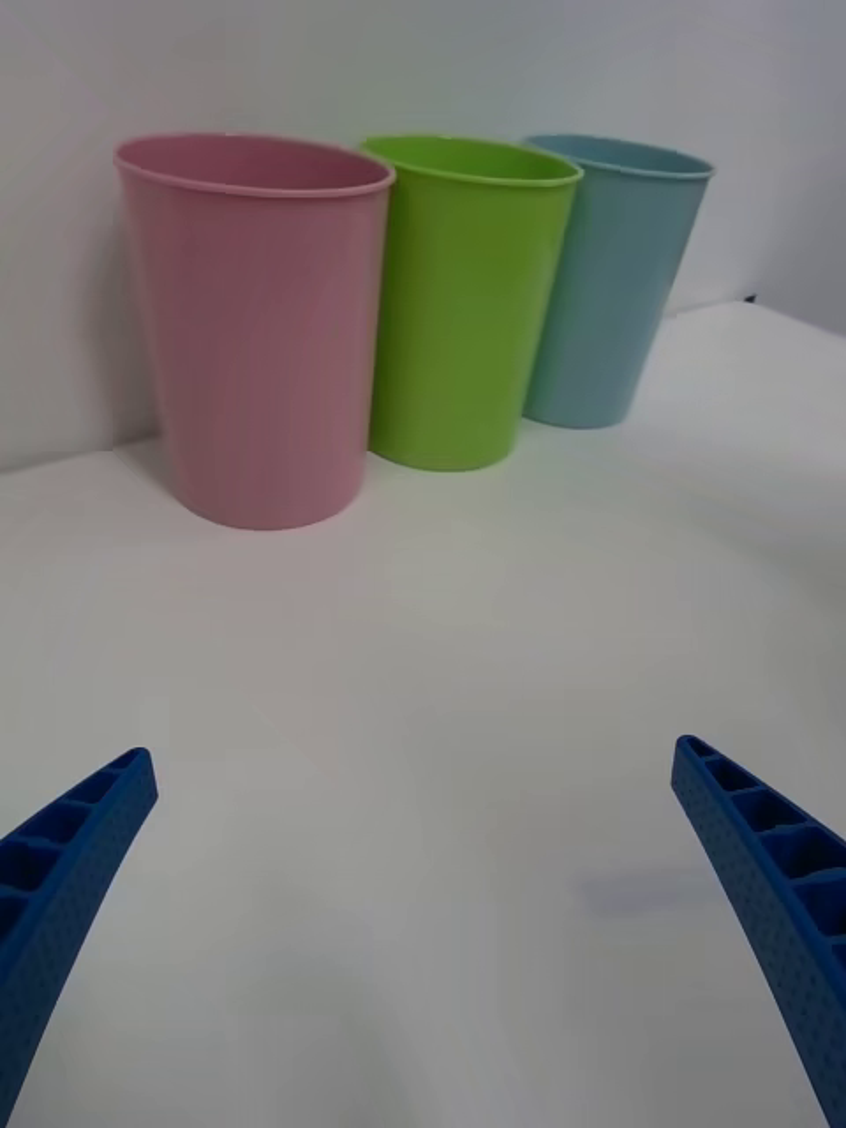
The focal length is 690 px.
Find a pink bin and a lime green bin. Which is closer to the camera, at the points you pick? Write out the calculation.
Pink bin: at (259, 295), depth ~ 38.9 cm
Lime green bin: at (471, 256), depth ~ 46.8 cm
Comparison: 38.9 < 46.8
Answer: pink bin
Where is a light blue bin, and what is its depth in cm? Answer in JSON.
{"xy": [630, 224], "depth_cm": 54.6}
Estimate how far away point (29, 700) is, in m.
0.362
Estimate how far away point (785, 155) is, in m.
0.862
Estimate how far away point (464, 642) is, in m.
0.424
